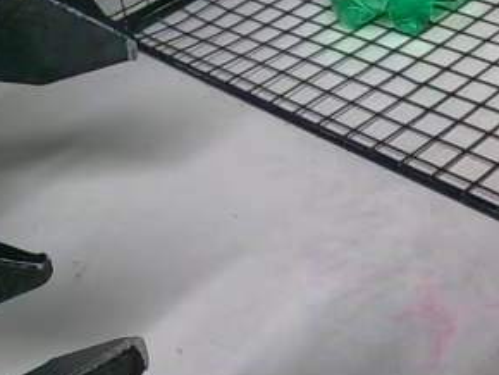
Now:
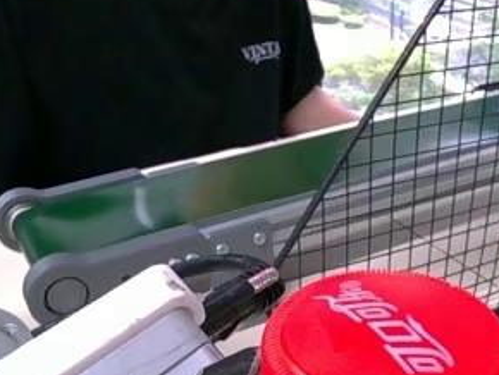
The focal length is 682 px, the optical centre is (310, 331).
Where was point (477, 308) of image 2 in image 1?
moved
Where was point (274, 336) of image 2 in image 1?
moved
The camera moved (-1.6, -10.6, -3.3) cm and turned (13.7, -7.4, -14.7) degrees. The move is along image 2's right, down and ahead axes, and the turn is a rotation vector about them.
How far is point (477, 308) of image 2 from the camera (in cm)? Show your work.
Match in image 1: it moved, so can't triangulate
Estimated depth ~ 8.3 cm
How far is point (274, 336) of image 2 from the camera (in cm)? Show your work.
Match in image 1: it moved, so can't triangulate
Estimated depth ~ 7.9 cm
